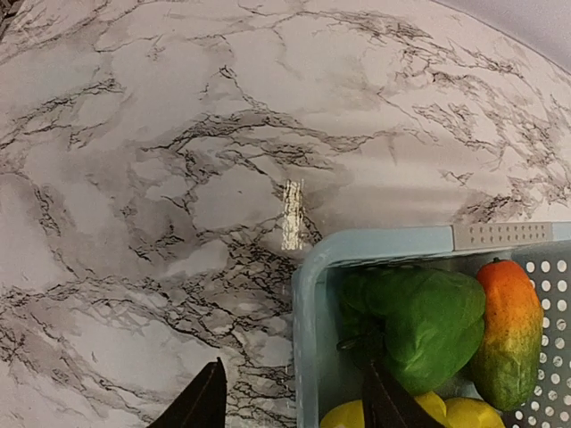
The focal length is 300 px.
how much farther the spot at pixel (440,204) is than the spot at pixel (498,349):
2.3 inches
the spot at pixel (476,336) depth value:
5.9 inches
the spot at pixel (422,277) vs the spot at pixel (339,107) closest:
The spot at pixel (422,277)
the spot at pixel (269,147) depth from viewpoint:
7.6 inches
